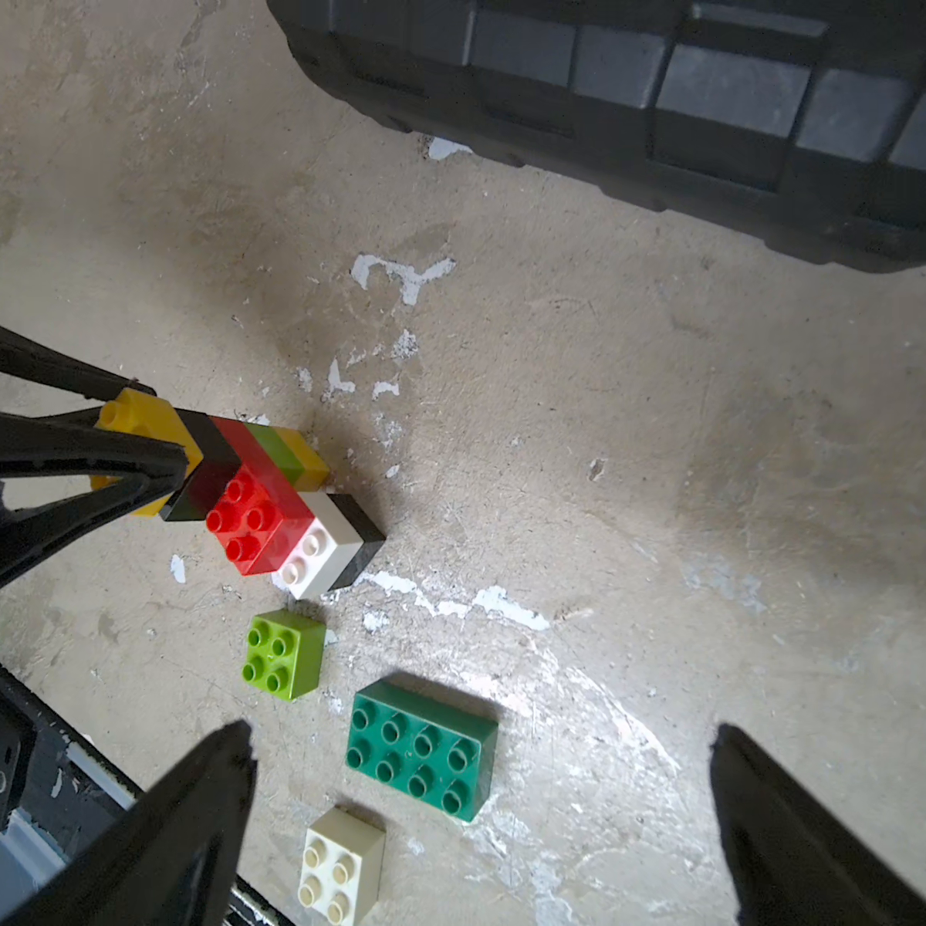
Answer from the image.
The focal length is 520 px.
The range from the camera to the white brick near x=343, y=865 is 23 centimetres.
The side-to-side move that centers the gripper on the white brick near x=343, y=865 is 6 centimetres to the left.
The z-distance from the camera to the lime green brick near x=283, y=652 is 25 centimetres.
Looking down the gripper's axis, the fingertips are behind the dark green brick near x=420, y=749 by 8 centimetres.
The lateral correction needed for the dark green brick near x=420, y=749 is to the left.
Relative to the end effector, the lime green brick near x=283, y=652 falls on the left.
